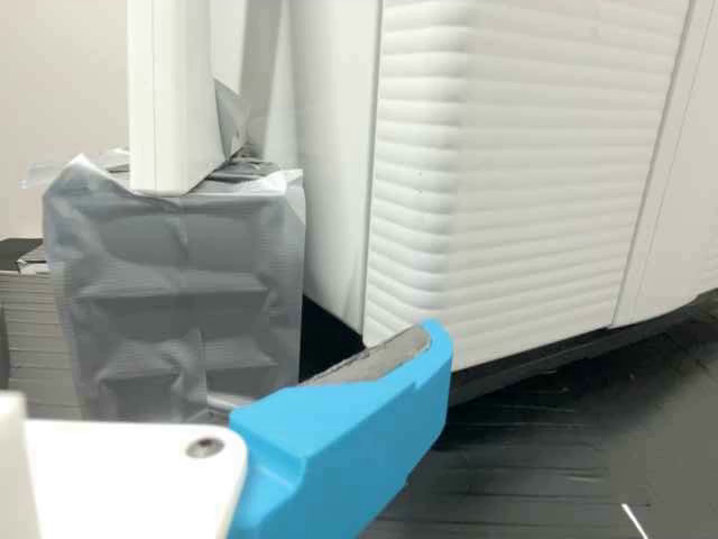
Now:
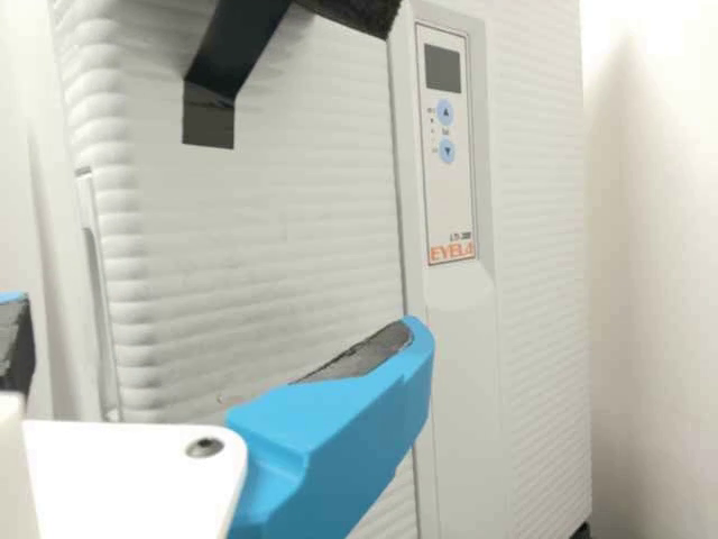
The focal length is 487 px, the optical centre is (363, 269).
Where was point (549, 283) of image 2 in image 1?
out of view
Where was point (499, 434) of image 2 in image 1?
out of view
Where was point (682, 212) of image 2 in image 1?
out of view
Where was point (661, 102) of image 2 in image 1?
out of view
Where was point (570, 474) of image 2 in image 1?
out of view
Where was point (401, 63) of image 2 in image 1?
out of view
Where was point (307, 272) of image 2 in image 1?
out of view
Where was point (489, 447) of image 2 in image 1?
out of view
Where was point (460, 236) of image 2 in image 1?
out of view
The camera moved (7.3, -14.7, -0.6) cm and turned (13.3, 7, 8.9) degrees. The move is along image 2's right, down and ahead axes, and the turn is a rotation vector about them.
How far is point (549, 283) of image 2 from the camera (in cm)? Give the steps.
In image 1: out of view, so can't triangulate
Estimated depth ~ 29.7 cm
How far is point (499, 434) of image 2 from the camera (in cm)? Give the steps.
In image 1: out of view, so can't triangulate
Estimated depth ~ 27.2 cm
